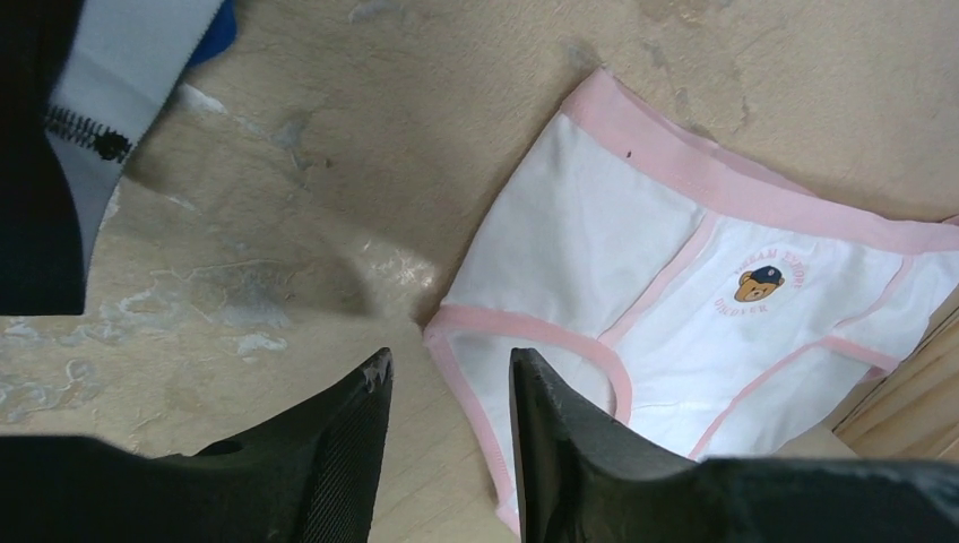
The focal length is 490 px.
Question: If you scatter-plot the objects' pixel coordinates on matplotlib's default y-up axes without inverting them, which of the pink waistband at 717,178 or the underwear at 714,294 is plotted lower?
Answer: the pink waistband

Question: Is a leftward sweep from the image centre the one that risks meeting the pink waistband at 717,178?
Answer: no

